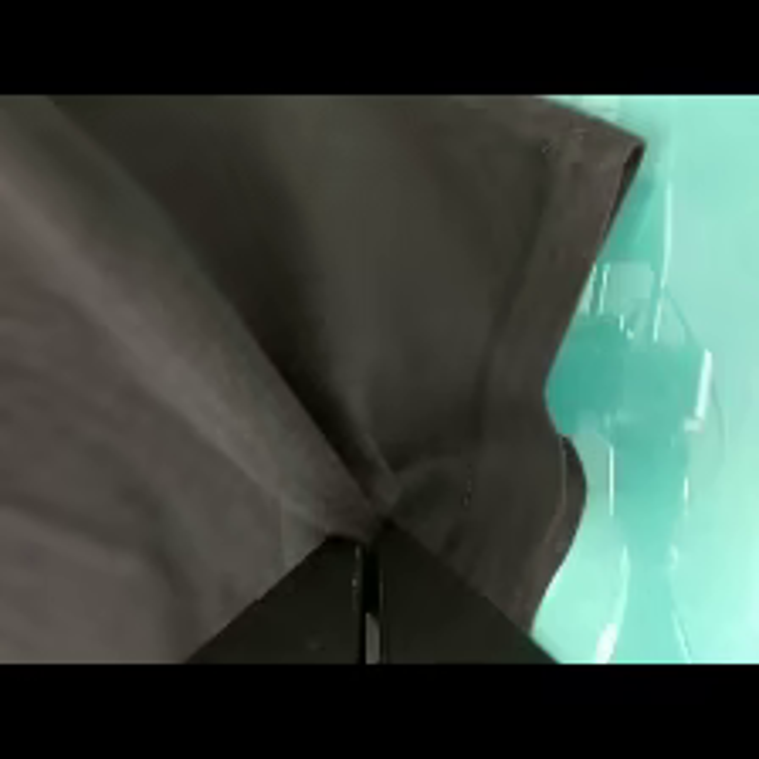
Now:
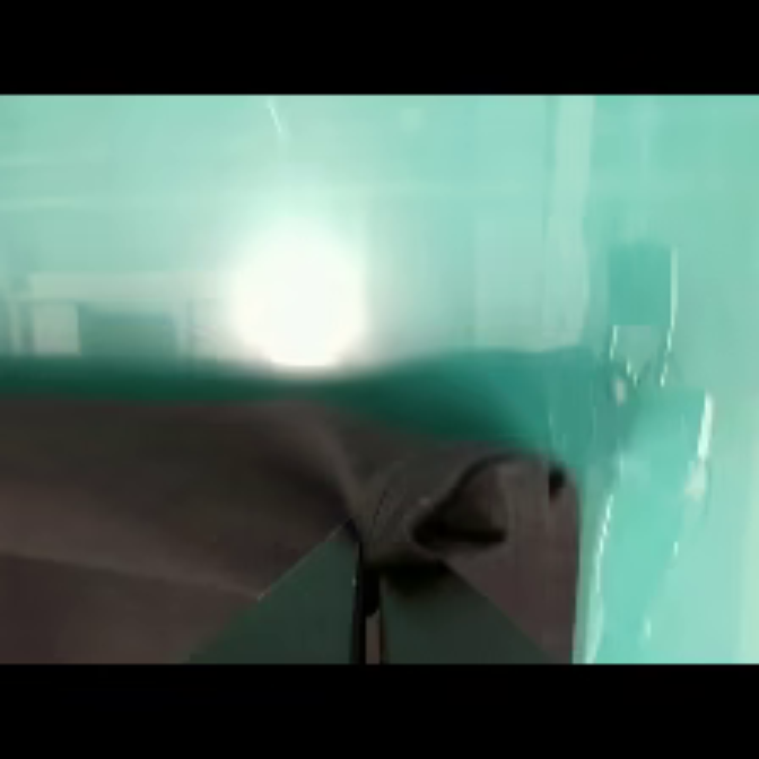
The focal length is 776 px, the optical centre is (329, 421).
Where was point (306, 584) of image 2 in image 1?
on the gripper
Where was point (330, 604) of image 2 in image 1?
on the gripper
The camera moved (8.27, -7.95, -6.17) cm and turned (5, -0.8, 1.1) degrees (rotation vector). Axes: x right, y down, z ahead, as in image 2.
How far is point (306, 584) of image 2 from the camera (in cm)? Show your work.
Match in image 1: it moves with the camera, so can't triangulate
Estimated depth ≈ 12.8 cm
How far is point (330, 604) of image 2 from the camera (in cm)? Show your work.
Match in image 1: it moves with the camera, so can't triangulate
Estimated depth ≈ 12.2 cm
